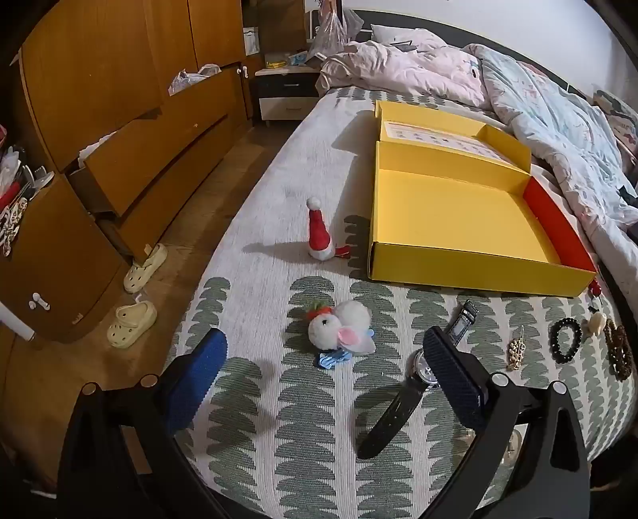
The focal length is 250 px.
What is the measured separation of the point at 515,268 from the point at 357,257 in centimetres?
18.2

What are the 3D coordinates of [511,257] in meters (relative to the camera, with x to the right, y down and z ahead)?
(0.192, -0.003, 0.193)

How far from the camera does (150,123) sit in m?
0.547

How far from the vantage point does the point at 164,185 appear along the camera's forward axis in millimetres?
755

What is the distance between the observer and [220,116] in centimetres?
91.7

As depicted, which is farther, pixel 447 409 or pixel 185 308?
pixel 185 308

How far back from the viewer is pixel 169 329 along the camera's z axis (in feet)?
2.267

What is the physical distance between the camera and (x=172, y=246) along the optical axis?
0.902 meters

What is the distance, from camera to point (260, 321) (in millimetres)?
236

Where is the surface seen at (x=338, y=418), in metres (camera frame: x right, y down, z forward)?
(0.015, 0.128, 0.170)

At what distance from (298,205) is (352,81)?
802mm

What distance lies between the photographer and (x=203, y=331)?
0.238 m

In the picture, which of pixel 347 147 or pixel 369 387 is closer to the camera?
pixel 369 387

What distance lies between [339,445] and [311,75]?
1.593 meters

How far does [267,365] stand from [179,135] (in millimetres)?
869

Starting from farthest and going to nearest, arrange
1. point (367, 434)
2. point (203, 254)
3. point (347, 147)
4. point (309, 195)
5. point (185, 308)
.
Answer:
point (203, 254), point (185, 308), point (347, 147), point (309, 195), point (367, 434)

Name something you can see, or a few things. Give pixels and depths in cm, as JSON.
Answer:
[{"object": "open yellow box", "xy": [451, 212], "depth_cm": 32.2}, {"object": "bed", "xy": [279, 419], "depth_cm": 16.8}, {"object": "black-strapped watch", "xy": [403, 395], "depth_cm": 15.7}, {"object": "Santa-hat clip", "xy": [319, 234], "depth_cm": 24.7}, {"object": "white plush hair clip", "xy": [343, 329], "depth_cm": 19.1}]

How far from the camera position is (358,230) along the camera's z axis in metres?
0.303
